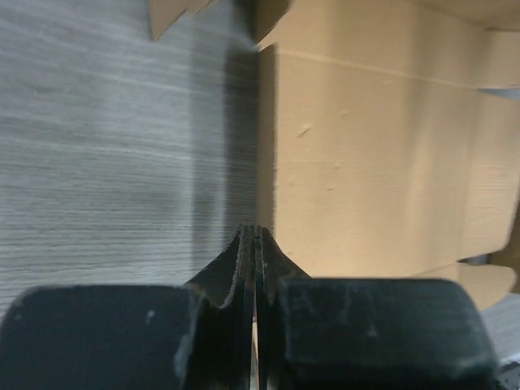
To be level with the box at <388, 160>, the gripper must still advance 0.114m.
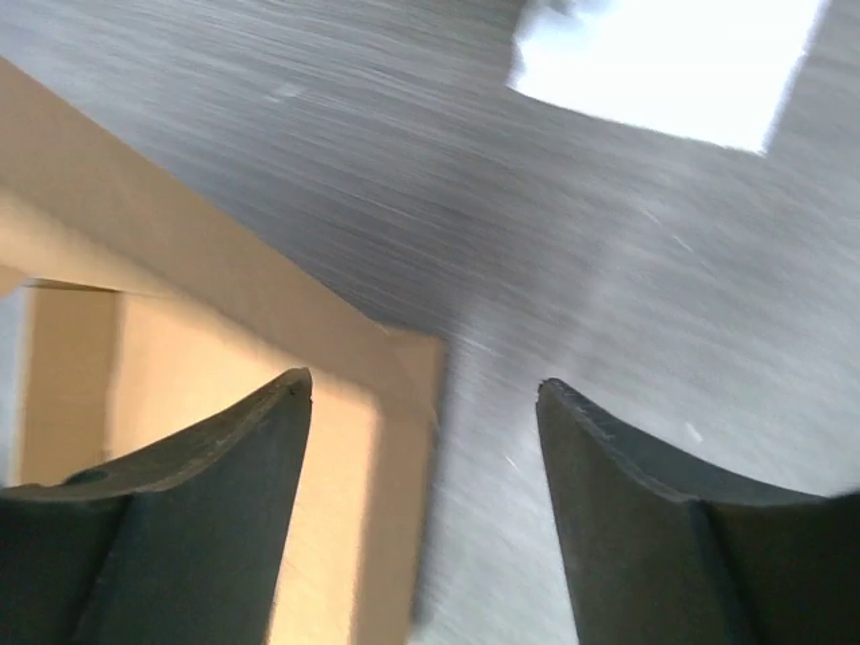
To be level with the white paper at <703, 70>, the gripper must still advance 0.170m.
